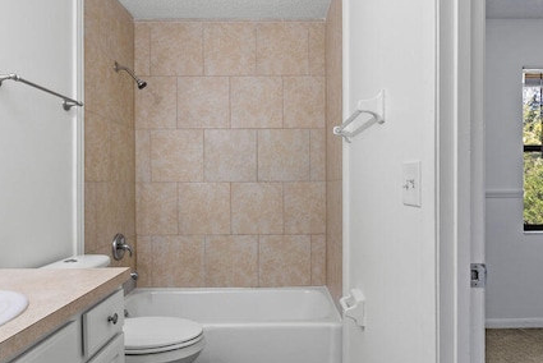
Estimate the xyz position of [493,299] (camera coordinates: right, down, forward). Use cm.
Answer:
(163, 87, 335)

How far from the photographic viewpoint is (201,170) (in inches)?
128

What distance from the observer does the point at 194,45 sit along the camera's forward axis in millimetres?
3230

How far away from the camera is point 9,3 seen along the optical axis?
176cm

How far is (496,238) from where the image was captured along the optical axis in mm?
3322

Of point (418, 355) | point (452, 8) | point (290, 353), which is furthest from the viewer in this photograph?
point (290, 353)

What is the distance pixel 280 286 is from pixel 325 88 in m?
1.42

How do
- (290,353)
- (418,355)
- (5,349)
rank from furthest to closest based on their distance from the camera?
(290,353) → (418,355) → (5,349)

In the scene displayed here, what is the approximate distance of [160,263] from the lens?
3.24 meters

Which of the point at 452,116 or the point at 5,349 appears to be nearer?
the point at 5,349

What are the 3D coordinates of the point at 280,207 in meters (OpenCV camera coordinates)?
(0.06, 0.18, 3.25)

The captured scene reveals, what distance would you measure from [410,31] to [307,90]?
2003mm

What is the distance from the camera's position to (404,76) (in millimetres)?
1330

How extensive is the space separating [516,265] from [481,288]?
2689 millimetres

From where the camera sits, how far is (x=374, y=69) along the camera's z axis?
176cm

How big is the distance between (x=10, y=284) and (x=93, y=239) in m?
1.18

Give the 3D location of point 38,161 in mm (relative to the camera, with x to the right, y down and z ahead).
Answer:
(-979, -83, 1971)

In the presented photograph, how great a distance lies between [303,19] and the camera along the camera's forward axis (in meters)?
3.23

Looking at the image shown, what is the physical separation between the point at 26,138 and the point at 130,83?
53.6 inches

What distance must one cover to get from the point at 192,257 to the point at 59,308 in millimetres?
2192

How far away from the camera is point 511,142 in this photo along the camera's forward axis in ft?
10.8

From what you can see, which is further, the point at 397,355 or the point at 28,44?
the point at 28,44
